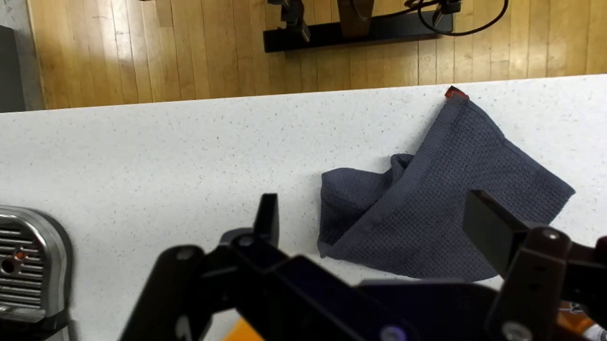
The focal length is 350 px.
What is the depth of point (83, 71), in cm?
145.0
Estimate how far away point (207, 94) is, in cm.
139.8
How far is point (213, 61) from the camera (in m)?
1.379
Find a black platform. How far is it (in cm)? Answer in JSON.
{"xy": [395, 29], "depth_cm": 114.5}
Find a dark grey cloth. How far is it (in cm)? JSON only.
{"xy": [392, 211], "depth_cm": 35.4}
